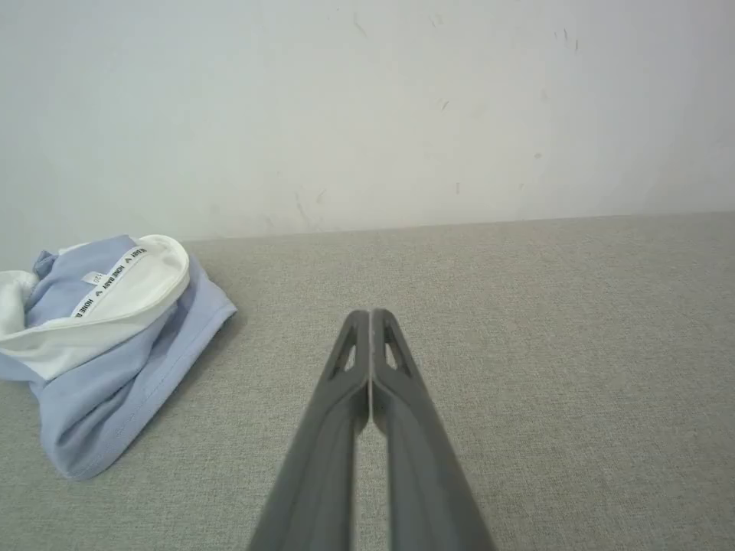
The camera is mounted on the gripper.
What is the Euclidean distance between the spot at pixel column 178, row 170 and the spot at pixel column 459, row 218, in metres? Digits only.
0.461
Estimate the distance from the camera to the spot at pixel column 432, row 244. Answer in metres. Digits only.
0.433
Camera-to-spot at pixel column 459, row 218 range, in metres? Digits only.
0.646
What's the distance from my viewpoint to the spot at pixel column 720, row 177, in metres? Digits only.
0.598
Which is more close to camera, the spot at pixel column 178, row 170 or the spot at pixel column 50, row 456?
spot at pixel column 50, row 456
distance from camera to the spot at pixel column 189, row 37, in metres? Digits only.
0.504
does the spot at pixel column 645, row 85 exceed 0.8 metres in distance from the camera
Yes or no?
No
